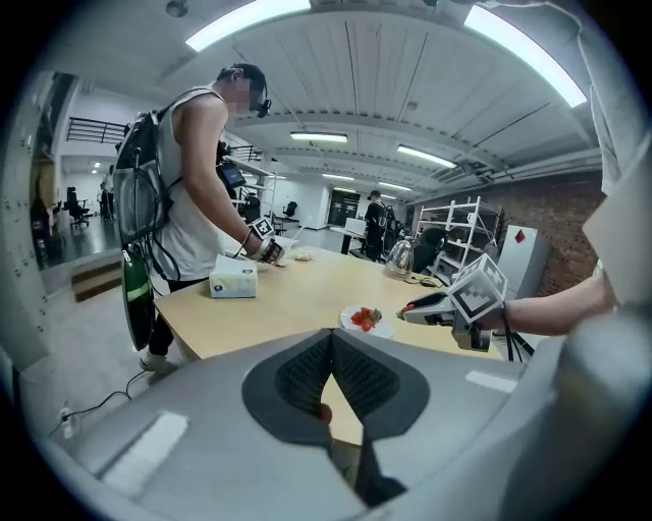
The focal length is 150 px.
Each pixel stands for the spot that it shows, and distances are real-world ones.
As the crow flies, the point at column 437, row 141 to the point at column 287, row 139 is 3.42 m.
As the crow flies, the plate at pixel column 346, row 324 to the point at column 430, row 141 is 3.36 m.
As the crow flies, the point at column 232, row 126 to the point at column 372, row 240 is 3.86 m.
